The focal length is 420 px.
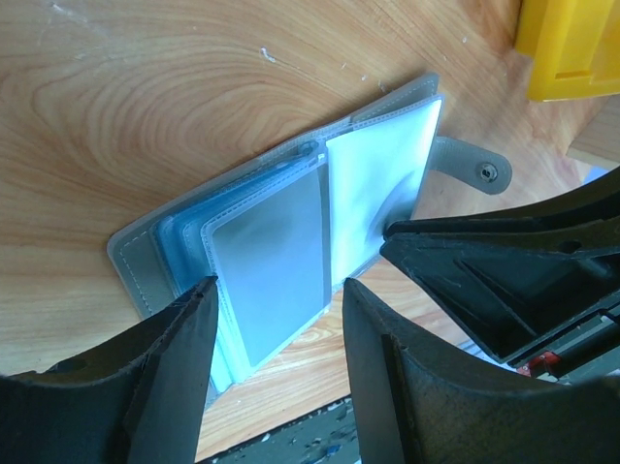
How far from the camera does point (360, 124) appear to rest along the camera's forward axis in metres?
0.18

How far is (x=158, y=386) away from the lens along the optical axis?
74 millimetres

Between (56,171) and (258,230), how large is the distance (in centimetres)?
7.1

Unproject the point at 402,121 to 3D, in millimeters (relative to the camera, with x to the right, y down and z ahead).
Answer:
(41, -50, 193)

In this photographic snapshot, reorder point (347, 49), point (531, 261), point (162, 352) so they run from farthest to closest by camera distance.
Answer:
point (531, 261) > point (347, 49) > point (162, 352)

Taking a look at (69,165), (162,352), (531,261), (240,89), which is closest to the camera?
(162,352)

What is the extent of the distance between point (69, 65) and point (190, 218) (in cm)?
5.4

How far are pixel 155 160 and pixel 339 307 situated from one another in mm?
162

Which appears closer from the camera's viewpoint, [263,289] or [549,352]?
[263,289]

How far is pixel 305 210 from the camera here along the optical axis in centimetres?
17.3

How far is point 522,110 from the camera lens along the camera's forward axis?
1.045 feet

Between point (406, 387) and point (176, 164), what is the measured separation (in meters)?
0.09

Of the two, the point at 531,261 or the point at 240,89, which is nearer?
the point at 240,89

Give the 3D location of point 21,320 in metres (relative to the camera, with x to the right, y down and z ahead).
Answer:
(-0.081, 0.025, 0.111)

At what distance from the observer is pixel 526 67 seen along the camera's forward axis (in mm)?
285

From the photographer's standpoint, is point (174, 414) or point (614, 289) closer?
point (174, 414)

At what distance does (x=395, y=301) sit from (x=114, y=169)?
0.25 metres

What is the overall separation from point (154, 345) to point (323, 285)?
0.435 feet

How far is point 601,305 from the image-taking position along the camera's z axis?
0.586 ft

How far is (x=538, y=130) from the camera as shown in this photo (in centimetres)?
36.7

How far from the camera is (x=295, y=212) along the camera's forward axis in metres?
0.17

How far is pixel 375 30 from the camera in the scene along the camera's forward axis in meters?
0.16

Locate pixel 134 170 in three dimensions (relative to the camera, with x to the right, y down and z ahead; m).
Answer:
(-0.050, -0.017, 0.115)
